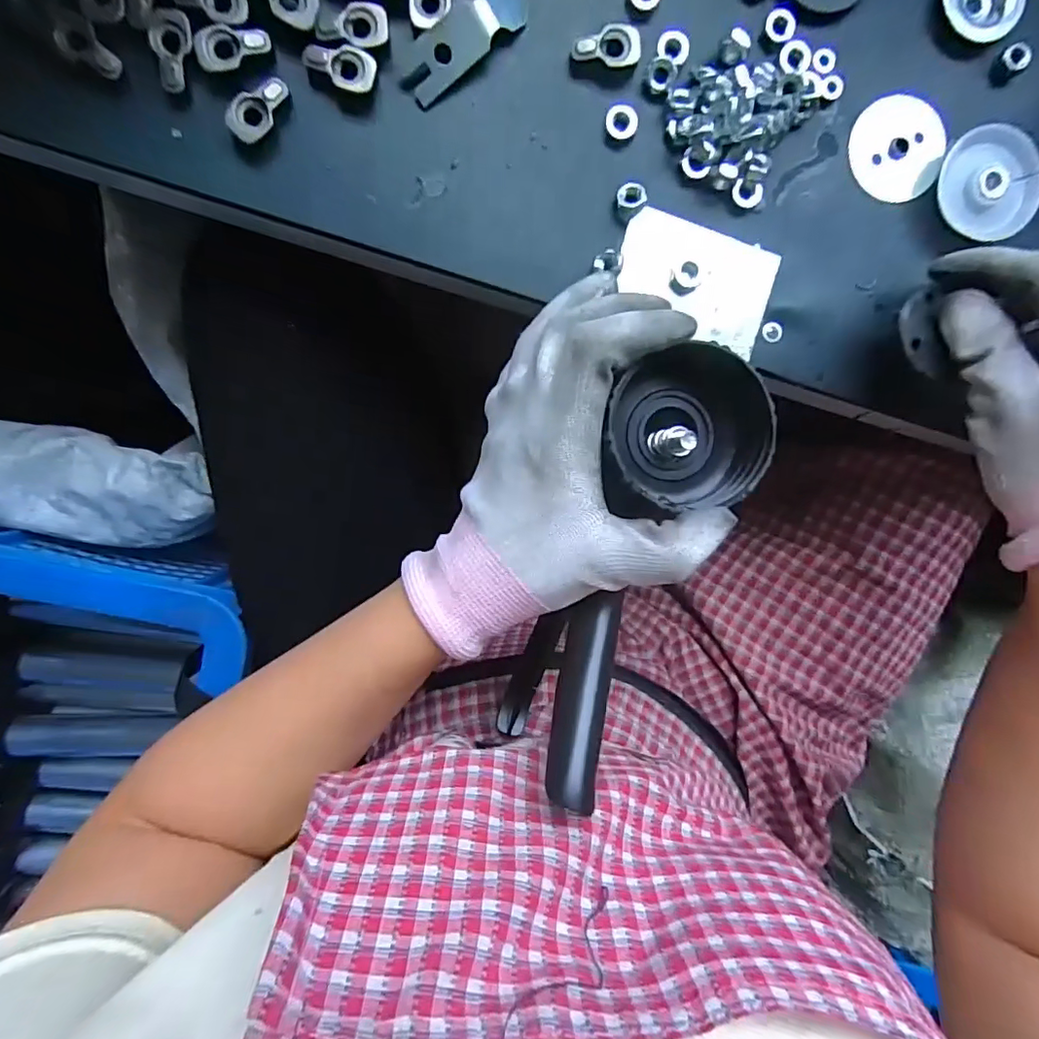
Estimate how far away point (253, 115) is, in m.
0.23
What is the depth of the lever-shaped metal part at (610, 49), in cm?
24.0
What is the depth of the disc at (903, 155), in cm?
25.8
